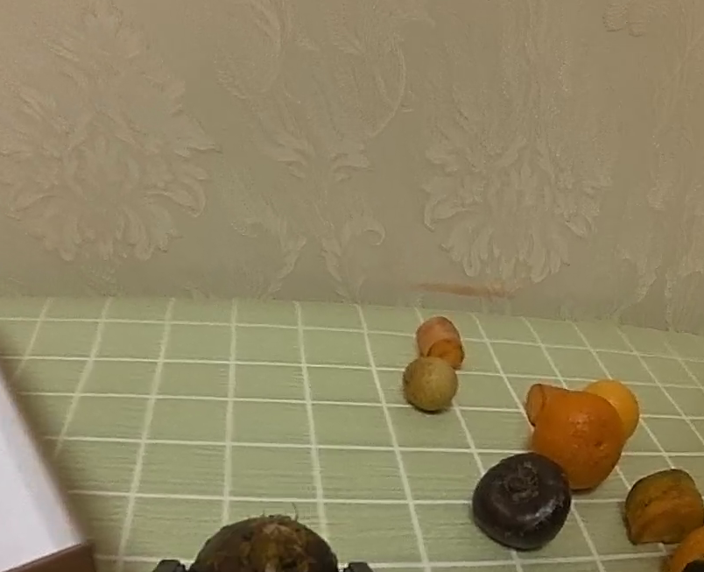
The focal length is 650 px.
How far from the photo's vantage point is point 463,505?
25.9 centimetres

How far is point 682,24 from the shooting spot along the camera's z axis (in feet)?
1.275

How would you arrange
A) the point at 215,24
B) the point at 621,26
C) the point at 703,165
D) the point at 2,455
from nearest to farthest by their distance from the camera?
the point at 2,455, the point at 215,24, the point at 621,26, the point at 703,165

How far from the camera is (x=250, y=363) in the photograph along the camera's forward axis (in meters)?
0.337

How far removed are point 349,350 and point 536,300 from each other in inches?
6.69

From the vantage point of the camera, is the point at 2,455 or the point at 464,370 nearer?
the point at 2,455

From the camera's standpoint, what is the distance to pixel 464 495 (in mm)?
265

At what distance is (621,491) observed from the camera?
28.0cm

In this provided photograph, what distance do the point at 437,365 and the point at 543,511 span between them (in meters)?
0.100

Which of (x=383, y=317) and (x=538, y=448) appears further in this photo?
(x=383, y=317)

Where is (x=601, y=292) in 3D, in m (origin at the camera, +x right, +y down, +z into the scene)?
(0.186, -0.002, 0.466)

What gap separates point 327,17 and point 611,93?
191 mm

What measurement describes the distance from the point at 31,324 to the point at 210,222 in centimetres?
12.7

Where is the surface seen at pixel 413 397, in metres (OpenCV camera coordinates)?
(0.030, 0.053, 0.313)

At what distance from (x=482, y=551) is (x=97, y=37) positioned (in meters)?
0.339

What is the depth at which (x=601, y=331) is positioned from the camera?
0.435 m

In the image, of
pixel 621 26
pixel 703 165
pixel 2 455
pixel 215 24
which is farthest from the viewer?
pixel 703 165

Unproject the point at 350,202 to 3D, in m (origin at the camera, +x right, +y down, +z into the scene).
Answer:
(0.000, -0.053, 0.414)

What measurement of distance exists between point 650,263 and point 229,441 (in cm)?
34.8

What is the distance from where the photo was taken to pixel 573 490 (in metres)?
0.278

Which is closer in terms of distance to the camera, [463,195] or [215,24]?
[215,24]

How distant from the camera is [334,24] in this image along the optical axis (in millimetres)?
368

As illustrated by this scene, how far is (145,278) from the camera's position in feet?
1.355
